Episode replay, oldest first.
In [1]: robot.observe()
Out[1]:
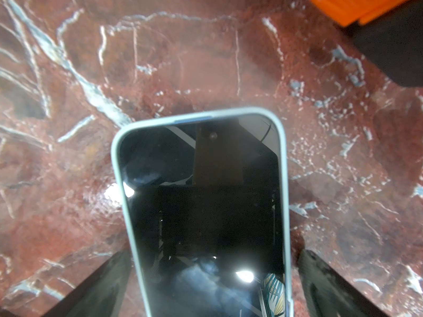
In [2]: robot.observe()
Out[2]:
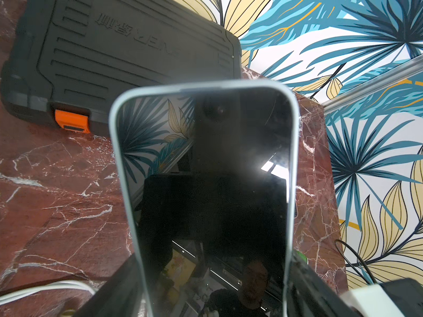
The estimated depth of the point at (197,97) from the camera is 6.8 centimeters.
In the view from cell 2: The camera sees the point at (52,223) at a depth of 26.1 centimeters.
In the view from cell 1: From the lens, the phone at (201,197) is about 8.8 centimeters away.
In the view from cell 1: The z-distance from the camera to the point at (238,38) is 7.8 centimeters.
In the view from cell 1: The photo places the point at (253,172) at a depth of 8.6 centimeters.
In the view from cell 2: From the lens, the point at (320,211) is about 57.5 centimeters away.
